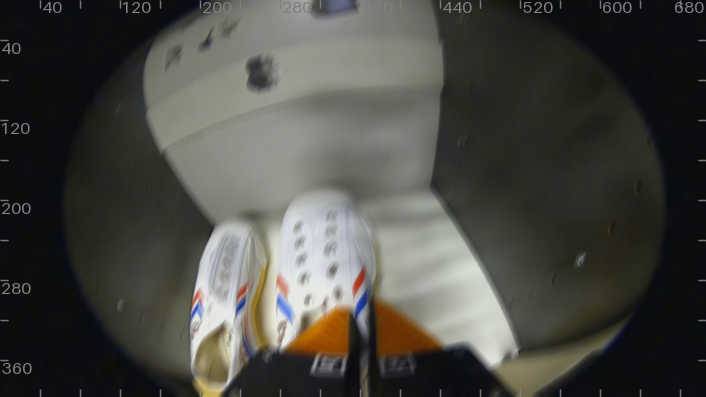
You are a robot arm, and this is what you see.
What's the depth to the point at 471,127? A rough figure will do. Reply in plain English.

From where the picture was taken, the point at 471,127 is about 153 mm away.

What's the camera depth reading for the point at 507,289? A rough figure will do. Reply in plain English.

By my estimate, the point at 507,289 is 127 mm from the camera.

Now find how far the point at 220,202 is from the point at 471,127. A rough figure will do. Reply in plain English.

The straight-line distance between the point at 471,127 and the point at 220,202 is 322 mm.

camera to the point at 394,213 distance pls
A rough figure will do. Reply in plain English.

Seen from the camera, the point at 394,213 lies at a depth of 238 mm.

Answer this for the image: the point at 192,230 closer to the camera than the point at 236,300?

No

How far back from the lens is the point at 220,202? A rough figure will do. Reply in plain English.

In camera coordinates, the point at 220,202 has a depth of 258 mm.

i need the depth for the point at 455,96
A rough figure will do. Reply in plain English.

Along the camera's viewing axis, the point at 455,96 is 159 mm out.

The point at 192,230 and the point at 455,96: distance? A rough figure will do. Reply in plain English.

The Euclidean distance from the point at 192,230 to the point at 455,96 measures 373 mm.

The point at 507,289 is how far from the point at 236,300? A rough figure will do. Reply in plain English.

Measured in 3D, the distance from the point at 236,300 to the point at 507,289 is 240 mm.

